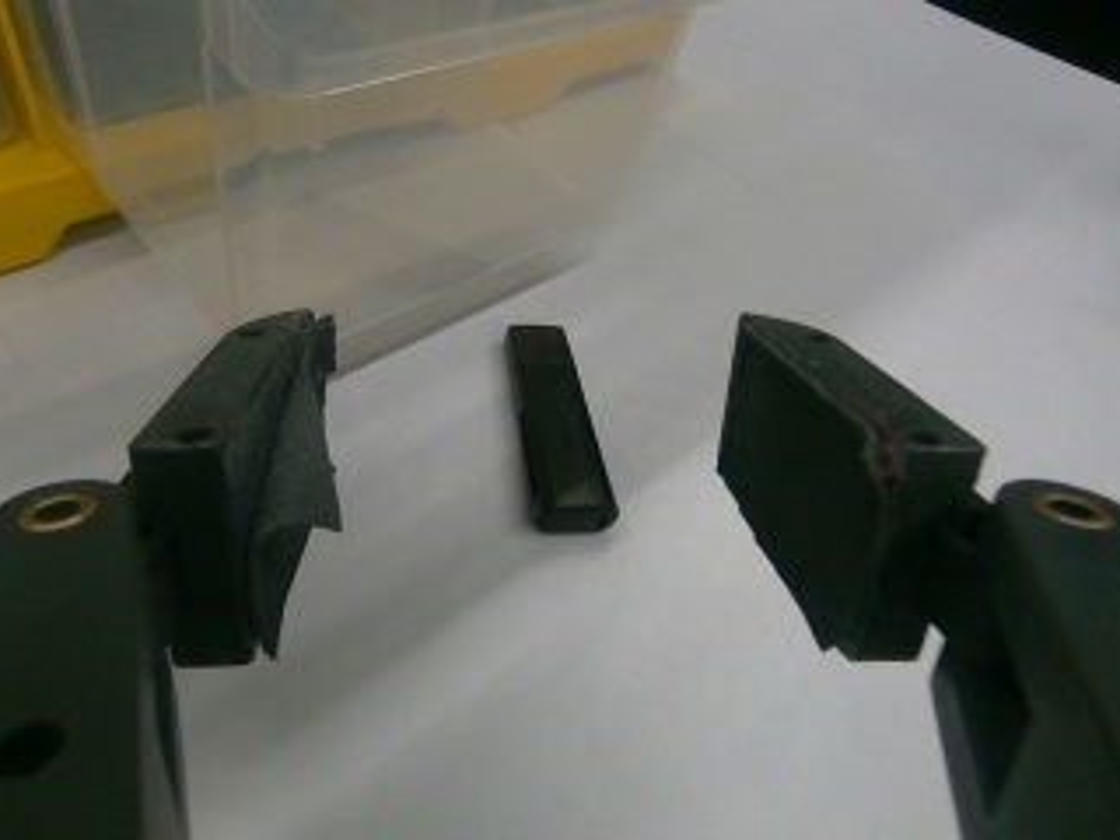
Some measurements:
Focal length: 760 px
For the small dark USB stick, is its width over 3 cm? Reply YES or NO.
Answer:
NO.
How far is the small dark USB stick from where the picture was taken? Round it.
Answer:
Roughly 17 cm from the viewpoint.
